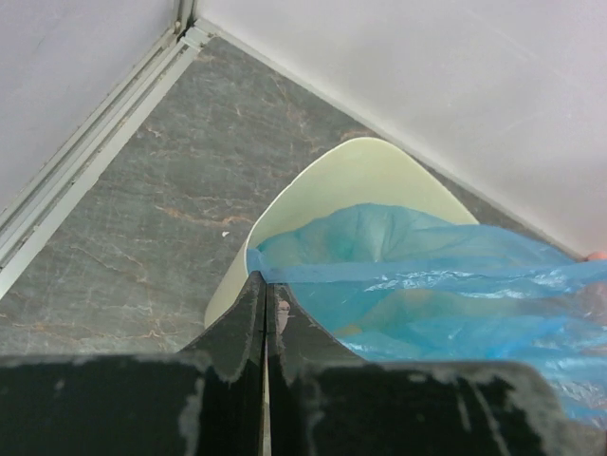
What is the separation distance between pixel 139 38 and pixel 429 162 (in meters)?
0.540

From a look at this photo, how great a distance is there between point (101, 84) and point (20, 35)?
20.6 cm

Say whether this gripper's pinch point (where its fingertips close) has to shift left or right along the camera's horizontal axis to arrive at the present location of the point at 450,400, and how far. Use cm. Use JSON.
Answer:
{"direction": "right", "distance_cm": 2.5}

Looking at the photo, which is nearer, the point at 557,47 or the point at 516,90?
the point at 557,47

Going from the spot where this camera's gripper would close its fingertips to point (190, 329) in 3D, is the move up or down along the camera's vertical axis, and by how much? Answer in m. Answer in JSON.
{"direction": "down", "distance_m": 0.107}

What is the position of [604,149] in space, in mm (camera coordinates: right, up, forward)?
(462, 120, 664)

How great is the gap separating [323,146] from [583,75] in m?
0.371

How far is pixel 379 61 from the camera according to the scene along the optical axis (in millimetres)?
670

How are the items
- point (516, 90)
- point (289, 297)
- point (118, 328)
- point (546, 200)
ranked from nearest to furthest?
point (289, 297), point (118, 328), point (516, 90), point (546, 200)

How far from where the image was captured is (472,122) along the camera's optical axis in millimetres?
702

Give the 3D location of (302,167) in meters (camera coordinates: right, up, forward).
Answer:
(-0.004, 0.096, 0.658)

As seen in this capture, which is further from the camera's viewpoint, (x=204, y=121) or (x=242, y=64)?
(x=242, y=64)

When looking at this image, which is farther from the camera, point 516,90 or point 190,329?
point 516,90

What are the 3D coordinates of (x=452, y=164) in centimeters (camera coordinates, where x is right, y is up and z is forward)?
(27.4, 11.7, 78.1)

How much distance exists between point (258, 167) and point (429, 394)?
608 mm

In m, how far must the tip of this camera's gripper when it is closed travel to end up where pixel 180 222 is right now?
0.428

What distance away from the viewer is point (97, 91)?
22.85 inches

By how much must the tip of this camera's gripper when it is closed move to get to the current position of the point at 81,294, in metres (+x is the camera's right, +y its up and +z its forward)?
(-0.251, -0.061, 0.318)

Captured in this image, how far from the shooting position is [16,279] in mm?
446

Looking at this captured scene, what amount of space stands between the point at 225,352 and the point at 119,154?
21.40 inches

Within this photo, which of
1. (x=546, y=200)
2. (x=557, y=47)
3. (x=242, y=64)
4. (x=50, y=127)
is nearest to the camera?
(x=50, y=127)

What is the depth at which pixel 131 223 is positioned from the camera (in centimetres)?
52.0

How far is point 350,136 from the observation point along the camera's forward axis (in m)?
0.722

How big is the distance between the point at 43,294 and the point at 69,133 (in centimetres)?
24.3

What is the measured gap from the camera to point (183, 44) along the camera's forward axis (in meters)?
0.678

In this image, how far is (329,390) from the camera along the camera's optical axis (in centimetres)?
3.2

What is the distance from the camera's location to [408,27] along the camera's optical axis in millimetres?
610
